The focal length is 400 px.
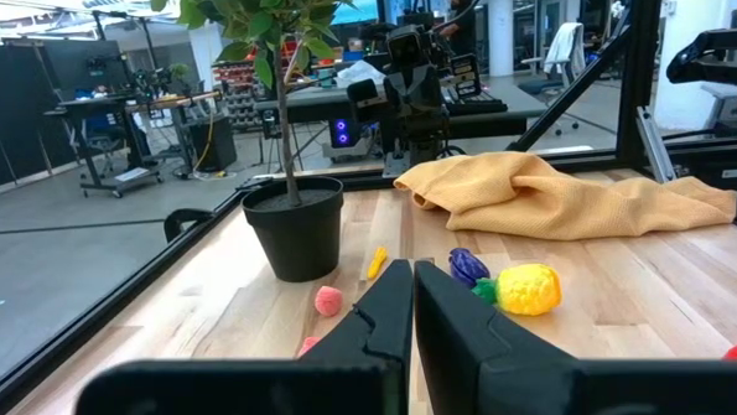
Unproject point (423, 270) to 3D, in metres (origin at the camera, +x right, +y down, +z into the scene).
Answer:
(0.013, 0.015, 0.096)

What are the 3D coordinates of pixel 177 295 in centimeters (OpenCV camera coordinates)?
(-24.5, 11.3, 51.7)

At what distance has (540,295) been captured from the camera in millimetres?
387

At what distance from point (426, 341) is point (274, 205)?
1.529 ft

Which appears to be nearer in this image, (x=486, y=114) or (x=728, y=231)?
(x=728, y=231)

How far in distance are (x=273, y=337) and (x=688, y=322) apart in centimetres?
40.6

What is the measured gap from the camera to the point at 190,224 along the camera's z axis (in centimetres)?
73.0

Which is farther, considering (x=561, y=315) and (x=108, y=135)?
(x=108, y=135)

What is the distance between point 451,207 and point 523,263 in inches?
5.94

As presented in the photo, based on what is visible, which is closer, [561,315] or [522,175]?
[561,315]

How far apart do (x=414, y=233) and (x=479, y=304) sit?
533 mm

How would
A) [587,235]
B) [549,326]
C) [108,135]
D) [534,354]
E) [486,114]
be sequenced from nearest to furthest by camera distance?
[534,354] → [549,326] → [587,235] → [486,114] → [108,135]

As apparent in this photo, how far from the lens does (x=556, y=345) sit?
36.7 cm

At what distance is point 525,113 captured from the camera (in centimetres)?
108.6

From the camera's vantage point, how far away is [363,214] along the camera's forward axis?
0.690 m

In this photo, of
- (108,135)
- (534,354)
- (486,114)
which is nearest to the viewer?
(534,354)

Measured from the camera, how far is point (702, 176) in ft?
2.537

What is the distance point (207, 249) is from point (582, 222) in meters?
0.555

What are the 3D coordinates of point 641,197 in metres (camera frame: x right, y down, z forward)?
(0.383, -0.014, 0.555)

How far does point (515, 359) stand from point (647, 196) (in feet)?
2.058

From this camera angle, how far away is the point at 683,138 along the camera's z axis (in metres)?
0.830

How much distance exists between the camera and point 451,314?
0.241 ft

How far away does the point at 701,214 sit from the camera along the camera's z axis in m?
0.533
